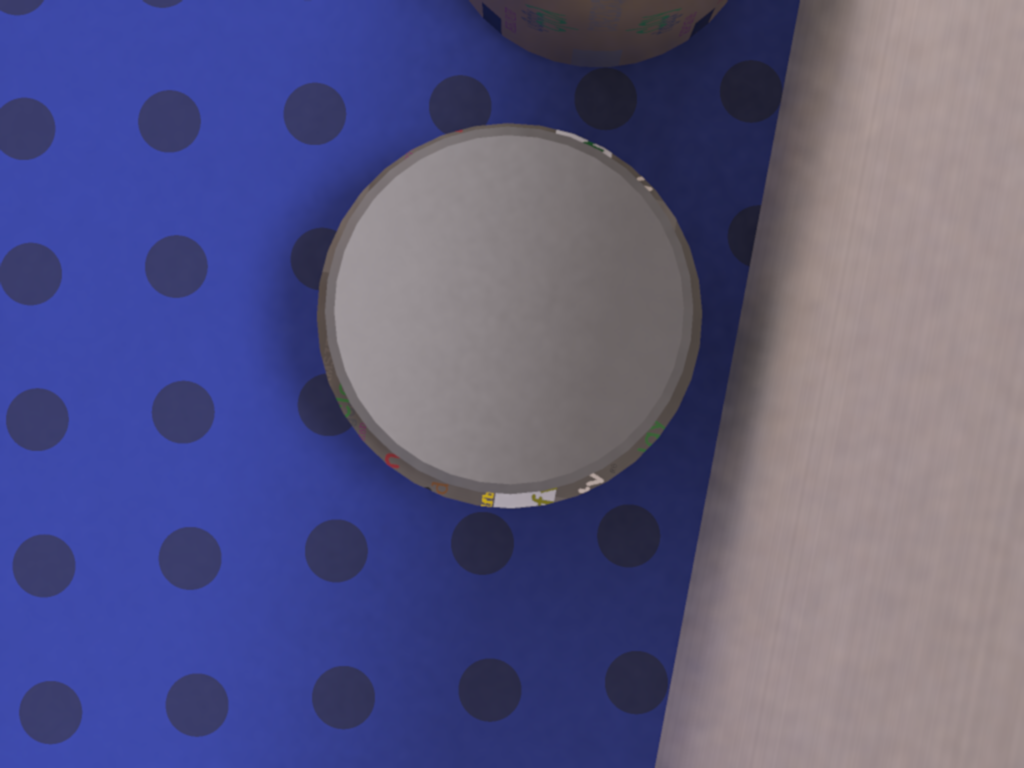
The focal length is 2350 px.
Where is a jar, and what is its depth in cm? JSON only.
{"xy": [509, 315], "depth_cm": 46.3}
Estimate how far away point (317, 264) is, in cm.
56.0
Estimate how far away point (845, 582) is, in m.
0.312
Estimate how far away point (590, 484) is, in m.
0.481
